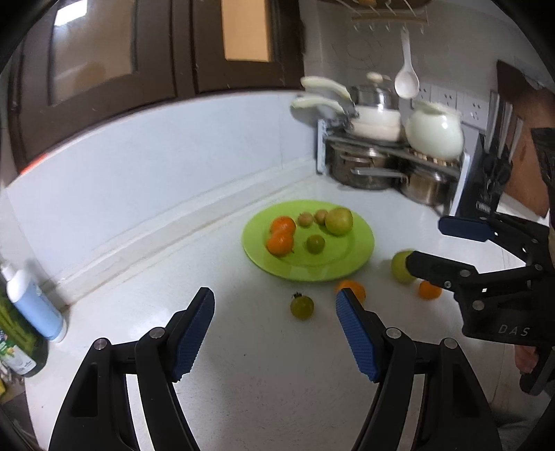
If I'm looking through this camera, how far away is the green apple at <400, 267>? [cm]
25.1
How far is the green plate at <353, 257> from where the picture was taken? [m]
0.300
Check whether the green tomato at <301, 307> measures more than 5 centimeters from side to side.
No.
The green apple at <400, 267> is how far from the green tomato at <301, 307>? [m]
0.147
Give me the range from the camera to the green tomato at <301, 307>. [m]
0.229
